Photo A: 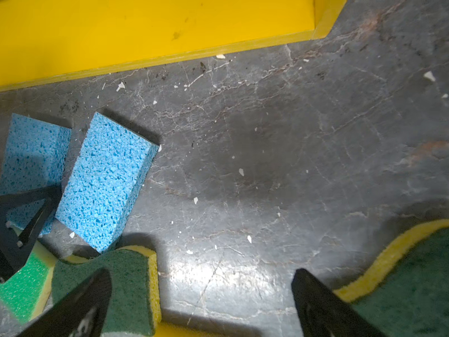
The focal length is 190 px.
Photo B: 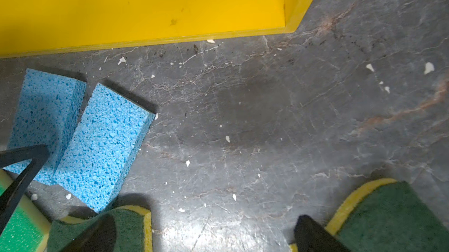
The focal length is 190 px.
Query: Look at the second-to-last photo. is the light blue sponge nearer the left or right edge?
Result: left
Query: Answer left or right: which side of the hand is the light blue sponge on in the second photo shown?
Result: left
